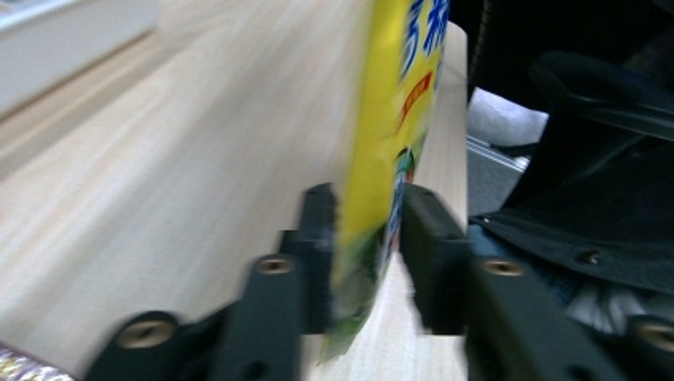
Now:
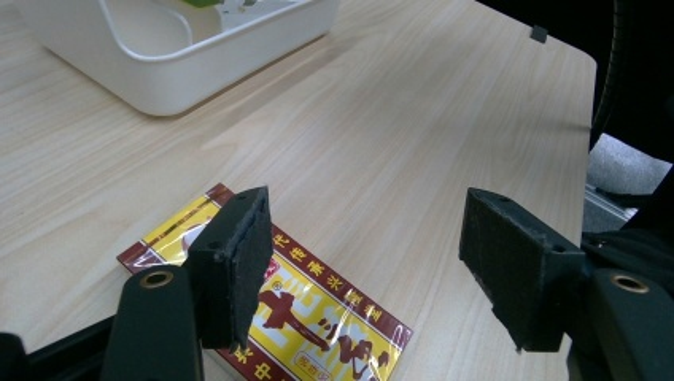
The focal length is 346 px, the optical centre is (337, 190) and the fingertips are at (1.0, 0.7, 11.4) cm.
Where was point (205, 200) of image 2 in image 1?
out of view
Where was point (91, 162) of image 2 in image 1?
out of view
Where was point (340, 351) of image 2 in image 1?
out of view
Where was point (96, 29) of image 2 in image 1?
out of view
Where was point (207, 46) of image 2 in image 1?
out of view
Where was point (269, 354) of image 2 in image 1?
out of view
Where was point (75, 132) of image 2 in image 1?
out of view
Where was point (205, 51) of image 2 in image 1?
out of view
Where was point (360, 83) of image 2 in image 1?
[199, 92]
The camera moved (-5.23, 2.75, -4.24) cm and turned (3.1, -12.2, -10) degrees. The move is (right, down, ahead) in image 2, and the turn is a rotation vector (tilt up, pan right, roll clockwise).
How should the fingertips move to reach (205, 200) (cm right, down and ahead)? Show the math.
Match in image 1: out of view, so can't triangulate
Depth by eye ~ 17.2 cm
Right of the camera = (x - centre x) * depth / focal length = (205 - 337) * 17.2 / 346 = -6.6 cm
Down from the camera = (y - centre y) * depth / focal length = (200 - 190) * 17.2 / 346 = 0.5 cm
Offset = (right, down, depth) - fingertips = (-6.6, 0.5, 17.2) - (1.0, 0.7, 11.4) = (-7.6, -0.2, 5.8) cm
Between the fingers? no
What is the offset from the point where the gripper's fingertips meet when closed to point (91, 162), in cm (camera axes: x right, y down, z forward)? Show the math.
Match in image 1: out of view, so can't triangulate
Depth by eye ~ 19.7 cm
Right of the camera = (x - centre x) * depth / focal length = (91 - 337) * 19.7 / 346 = -14.0 cm
Down from the camera = (y - centre y) * depth / focal length = (162 - 190) * 19.7 / 346 = -1.6 cm
Offset = (right, down, depth) - fingertips = (-14.0, -1.6, 19.7) - (1.0, 0.7, 11.4) = (-15.0, -2.3, 8.3) cm
Between the fingers? no
